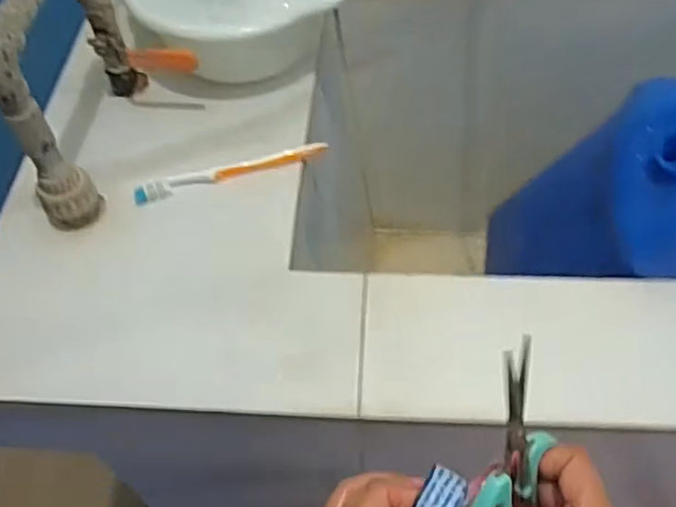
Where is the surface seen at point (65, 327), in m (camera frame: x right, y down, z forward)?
(-0.221, 0.062, 0.545)

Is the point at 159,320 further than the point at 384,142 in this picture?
No

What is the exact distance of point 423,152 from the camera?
1.023 metres

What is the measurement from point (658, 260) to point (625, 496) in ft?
0.697

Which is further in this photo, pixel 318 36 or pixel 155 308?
pixel 318 36

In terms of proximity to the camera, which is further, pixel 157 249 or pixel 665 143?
pixel 157 249

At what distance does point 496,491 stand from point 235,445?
34.4 centimetres

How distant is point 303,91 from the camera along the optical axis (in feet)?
2.337

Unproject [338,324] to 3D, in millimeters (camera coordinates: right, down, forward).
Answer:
(0, 59, 534)

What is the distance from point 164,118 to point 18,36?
0.674 feet

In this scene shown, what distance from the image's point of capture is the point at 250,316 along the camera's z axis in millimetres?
560

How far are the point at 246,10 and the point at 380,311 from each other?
1.042ft

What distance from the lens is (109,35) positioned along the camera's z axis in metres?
0.662

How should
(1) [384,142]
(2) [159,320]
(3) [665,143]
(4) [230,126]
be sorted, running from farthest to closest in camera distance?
1. (1) [384,142]
2. (4) [230,126]
3. (2) [159,320]
4. (3) [665,143]

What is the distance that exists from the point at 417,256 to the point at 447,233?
0.208 feet

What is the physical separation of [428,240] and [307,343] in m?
0.614

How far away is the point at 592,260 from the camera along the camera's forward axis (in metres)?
0.587

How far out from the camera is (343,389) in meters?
0.496

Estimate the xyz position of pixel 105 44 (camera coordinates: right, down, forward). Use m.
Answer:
(-0.217, -0.192, 0.665)

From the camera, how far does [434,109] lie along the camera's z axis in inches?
38.34

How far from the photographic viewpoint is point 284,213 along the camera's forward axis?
601mm

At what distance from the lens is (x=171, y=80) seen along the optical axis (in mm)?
724

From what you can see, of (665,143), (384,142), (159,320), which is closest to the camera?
(665,143)
